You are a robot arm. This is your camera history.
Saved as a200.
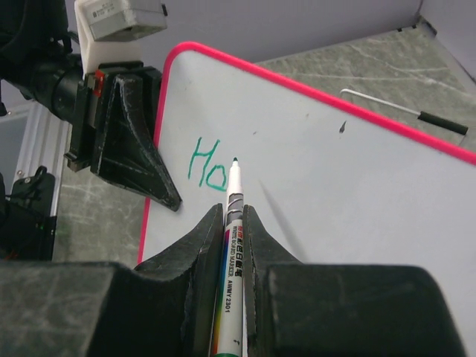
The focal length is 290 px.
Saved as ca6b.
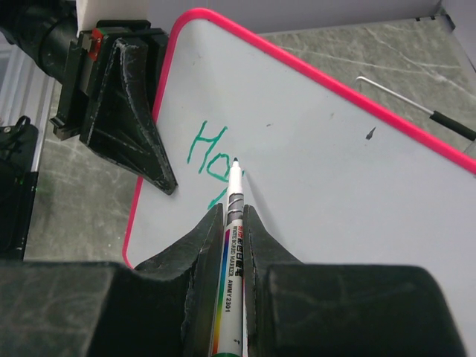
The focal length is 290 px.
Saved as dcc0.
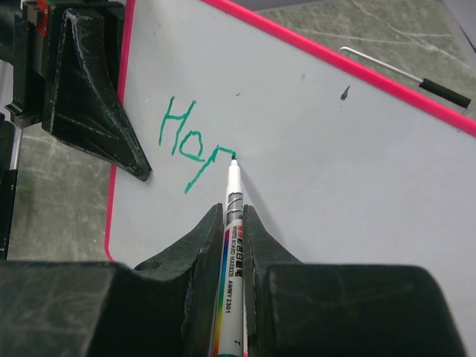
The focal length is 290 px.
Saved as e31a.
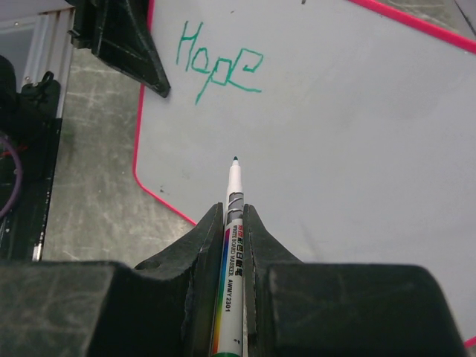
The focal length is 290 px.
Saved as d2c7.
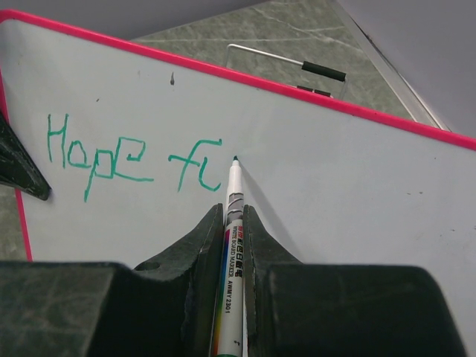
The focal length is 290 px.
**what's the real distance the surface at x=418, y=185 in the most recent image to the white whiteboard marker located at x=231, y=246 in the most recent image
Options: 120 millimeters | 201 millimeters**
120 millimeters

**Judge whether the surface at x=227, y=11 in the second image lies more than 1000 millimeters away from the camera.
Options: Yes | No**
No

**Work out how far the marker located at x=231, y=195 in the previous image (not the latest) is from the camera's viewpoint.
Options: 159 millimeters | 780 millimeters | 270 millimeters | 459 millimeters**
159 millimeters

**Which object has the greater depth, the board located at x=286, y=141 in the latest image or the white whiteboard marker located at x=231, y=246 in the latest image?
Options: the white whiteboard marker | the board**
the board

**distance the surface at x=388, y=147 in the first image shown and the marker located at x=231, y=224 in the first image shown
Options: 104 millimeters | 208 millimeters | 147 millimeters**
104 millimeters

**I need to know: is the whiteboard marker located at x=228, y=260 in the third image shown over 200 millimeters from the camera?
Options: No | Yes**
No

